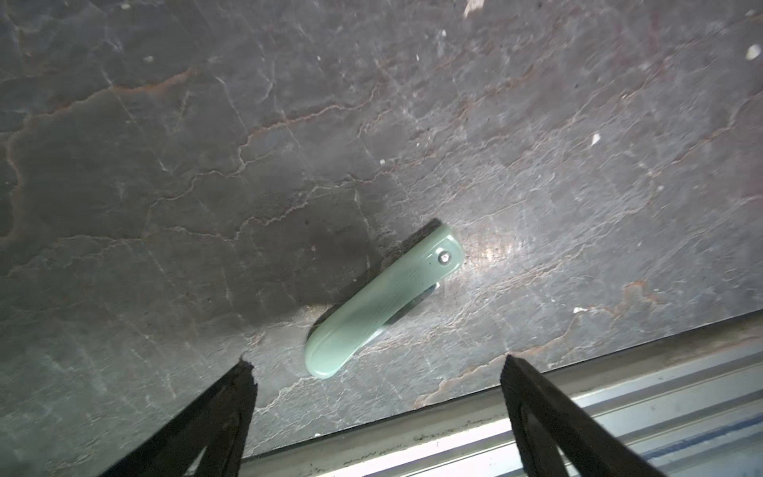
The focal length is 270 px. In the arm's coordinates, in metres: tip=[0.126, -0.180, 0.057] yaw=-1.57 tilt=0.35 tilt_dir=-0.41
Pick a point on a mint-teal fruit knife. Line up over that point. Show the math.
Mint-teal fruit knife: pixel (411, 277)
Spot straight below the gripper: (369, 322)
Error right in the image ≈ 0.021 m
Error up in the image ≈ 0.022 m
Image right, in the arm's axes = (cos(yaw), sin(yaw)) = (cos(-1.57), sin(-1.57)) = (0.001, -1.000)
Image up, in the arm's axes = (-sin(yaw), cos(yaw)) = (1.000, 0.001)
Move = error right · image right + error up · image up = 0.021 · (0.001, -1.000) + 0.022 · (1.000, 0.001) = (0.022, -0.021) m
Target = tip + move = (0.126, -0.180) + (0.022, -0.021) = (0.148, -0.201) m
Length of the move = √(0.022² + (-0.021)²) = 0.030 m
Already lined up (within 0.02 m)? 0.030 ≥ 0.02, so no
